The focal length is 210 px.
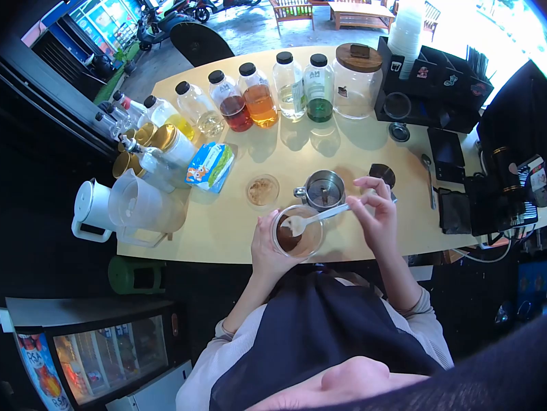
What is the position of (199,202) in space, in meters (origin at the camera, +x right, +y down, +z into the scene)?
(-0.227, -0.010, 0.618)

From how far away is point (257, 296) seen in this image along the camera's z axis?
0.40m

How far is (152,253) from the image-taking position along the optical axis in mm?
617

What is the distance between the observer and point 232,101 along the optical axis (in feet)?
1.80

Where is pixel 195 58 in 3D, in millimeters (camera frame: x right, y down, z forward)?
(-468, -881, 966)

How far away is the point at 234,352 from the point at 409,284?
0.32 m

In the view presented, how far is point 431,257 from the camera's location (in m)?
1.01

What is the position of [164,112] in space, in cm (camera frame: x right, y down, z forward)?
(-34.3, -29.5, 55.1)

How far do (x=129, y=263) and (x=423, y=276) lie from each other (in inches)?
79.29

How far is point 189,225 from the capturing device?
60.8 cm

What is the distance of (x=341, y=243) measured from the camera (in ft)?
1.69

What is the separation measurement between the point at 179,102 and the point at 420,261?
4.619 feet

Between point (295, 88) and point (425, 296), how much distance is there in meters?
0.58

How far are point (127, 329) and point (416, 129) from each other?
71.86 inches

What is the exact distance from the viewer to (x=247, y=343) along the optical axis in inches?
9.38

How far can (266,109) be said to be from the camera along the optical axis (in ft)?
1.89

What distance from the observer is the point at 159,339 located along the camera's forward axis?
1.19 meters

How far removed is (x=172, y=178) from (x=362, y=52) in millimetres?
657
